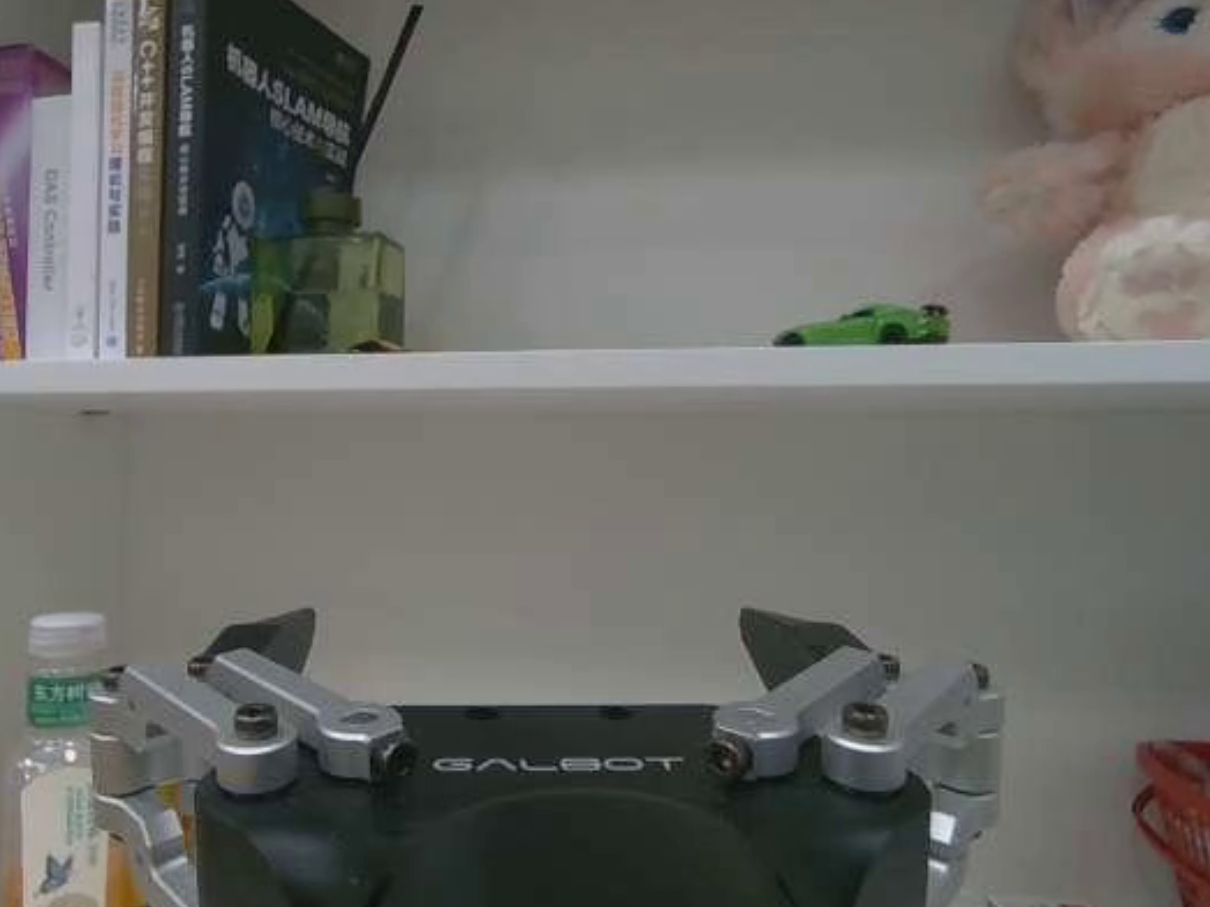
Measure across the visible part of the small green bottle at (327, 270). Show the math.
True size: about 9.7 cm
Endpoints: (253, 270), (403, 270)
Size in the image = 403 - 253 = 150 px
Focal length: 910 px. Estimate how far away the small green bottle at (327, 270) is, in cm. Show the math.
Distance = focal length * true size / size in the image = 910 * 9.7 / 150 = 58.8 cm
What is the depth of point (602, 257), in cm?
66.1
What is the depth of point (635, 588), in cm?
65.0
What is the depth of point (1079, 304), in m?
0.440
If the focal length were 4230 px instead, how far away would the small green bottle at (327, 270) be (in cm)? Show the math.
Distance = focal length * true size / size in the image = 4230 * 9.7 / 150 = 273.5 cm
